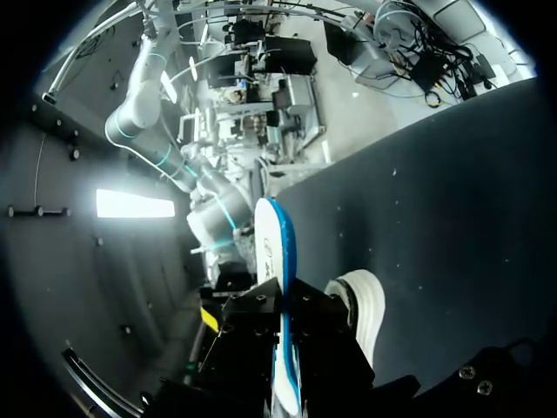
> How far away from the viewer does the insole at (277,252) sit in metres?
0.10 m
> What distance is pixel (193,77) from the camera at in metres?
3.68 m
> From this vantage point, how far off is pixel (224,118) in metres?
1.86 m
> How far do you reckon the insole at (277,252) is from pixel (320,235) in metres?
0.27 m
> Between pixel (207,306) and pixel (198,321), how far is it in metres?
4.82 m
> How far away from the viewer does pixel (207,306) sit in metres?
0.22 m
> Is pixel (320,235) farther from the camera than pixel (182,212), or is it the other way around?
Pixel (182,212)
